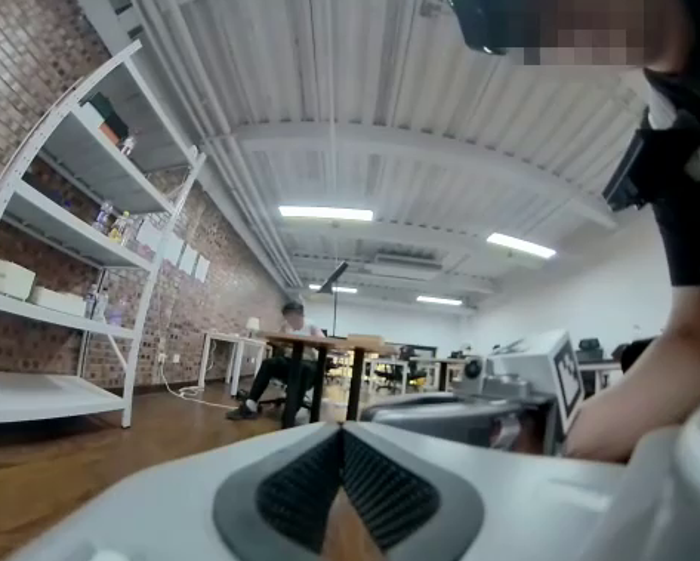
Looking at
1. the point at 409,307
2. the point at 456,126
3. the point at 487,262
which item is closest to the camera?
the point at 456,126

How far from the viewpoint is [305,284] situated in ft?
16.302

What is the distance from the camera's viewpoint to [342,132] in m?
2.071

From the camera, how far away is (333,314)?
471.9cm

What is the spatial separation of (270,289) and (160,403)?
11.056ft

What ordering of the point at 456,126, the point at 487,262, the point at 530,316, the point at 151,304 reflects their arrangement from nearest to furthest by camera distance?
1. the point at 151,304
2. the point at 456,126
3. the point at 530,316
4. the point at 487,262

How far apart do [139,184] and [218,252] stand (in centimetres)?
179.2

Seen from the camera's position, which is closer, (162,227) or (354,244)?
(162,227)

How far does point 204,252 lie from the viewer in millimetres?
2334

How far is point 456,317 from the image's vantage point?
4.943m

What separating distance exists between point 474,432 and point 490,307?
574.7 centimetres

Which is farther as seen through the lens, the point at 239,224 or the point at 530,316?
the point at 530,316

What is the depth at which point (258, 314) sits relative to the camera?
154.41 inches

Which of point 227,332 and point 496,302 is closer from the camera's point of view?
point 227,332

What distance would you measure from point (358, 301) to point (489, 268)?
9.454 feet

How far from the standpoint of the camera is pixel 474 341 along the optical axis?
4.782 metres

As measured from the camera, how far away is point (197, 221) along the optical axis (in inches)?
85.48

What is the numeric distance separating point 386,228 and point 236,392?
312.5 cm

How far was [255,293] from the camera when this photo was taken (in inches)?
150.37

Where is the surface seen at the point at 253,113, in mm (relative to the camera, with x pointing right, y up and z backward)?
(-952, 1801, -2003)

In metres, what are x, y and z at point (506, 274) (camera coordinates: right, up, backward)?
(3.483, 0.221, -4.547)

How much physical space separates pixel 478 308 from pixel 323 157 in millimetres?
4685

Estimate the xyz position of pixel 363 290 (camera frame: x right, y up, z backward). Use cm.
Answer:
(29.4, -22.2, -489.5)
